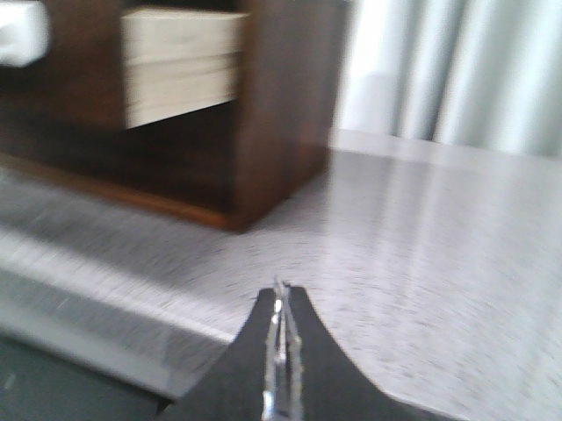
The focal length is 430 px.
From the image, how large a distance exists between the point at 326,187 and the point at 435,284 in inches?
8.31

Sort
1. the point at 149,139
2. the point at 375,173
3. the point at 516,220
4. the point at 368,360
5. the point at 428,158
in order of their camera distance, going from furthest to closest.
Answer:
the point at 428,158
the point at 375,173
the point at 516,220
the point at 149,139
the point at 368,360

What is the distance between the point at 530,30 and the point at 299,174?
18.41 inches

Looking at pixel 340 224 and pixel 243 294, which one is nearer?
pixel 243 294

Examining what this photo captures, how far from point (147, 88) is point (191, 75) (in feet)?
0.141

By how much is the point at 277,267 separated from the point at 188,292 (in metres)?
0.070

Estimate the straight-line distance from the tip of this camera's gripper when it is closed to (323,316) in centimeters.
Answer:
16.7

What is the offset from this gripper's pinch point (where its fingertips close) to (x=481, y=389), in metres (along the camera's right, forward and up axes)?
(0.103, 0.111, -0.067)

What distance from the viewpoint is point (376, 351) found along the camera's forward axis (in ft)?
0.820

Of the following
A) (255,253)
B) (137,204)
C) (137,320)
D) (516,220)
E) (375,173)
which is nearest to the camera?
(137,320)

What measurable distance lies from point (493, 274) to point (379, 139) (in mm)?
454

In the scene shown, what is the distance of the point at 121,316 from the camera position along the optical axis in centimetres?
28.2

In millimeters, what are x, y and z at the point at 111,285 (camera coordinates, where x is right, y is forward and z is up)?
(-118, 298, -58)

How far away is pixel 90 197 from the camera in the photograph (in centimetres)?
42.6

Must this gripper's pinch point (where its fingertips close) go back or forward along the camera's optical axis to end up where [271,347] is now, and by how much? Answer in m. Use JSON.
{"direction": "back", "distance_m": 0.035}

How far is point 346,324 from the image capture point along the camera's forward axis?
27.1cm

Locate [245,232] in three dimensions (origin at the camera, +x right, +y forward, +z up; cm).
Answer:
(-3.4, 37.9, -2.8)

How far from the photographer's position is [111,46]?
0.232 m

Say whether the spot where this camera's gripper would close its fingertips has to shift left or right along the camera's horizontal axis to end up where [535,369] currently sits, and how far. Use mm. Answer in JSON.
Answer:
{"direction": "right", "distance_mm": 140}

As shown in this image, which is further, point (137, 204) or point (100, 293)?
point (137, 204)

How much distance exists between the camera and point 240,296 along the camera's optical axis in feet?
0.958

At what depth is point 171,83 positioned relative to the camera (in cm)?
27.4

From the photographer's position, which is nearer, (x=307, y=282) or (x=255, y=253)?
(x=307, y=282)

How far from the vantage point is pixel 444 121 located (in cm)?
74.8

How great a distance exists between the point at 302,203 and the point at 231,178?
118 millimetres

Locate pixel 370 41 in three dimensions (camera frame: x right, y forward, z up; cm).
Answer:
(15.0, 75.7, 28.0)

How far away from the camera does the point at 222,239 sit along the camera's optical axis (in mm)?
365
